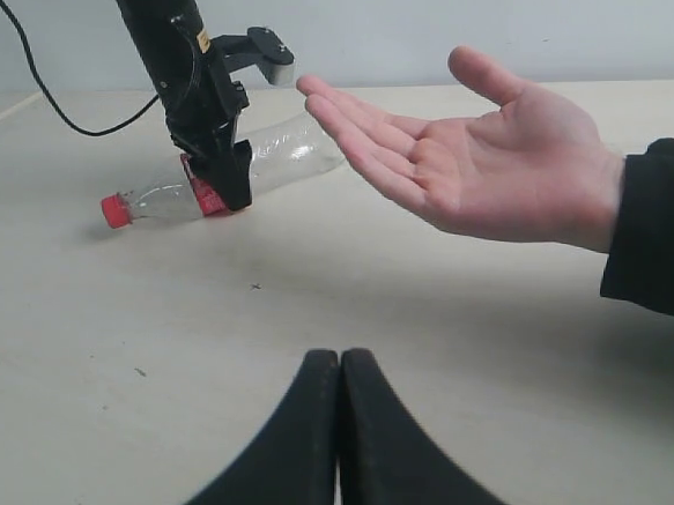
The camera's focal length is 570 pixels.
The distance between the lens and the point at (376,417) is 9 cm.
In camera coordinates, the point at (464,431) has a depth of 33 cm.
Of the point at (634,334) and the point at (570,262), the more remote from the camera is the point at (570,262).
From the lens, the point at (659,301) is about 28 cm away.
Of the point at (400,495) and the point at (365,218), the more distant from the viewpoint is the point at (365,218).
The point at (400,495) and the point at (365,218) are 45 cm apart.
The point at (659,301) and the point at (376,417) are 24 cm apart.
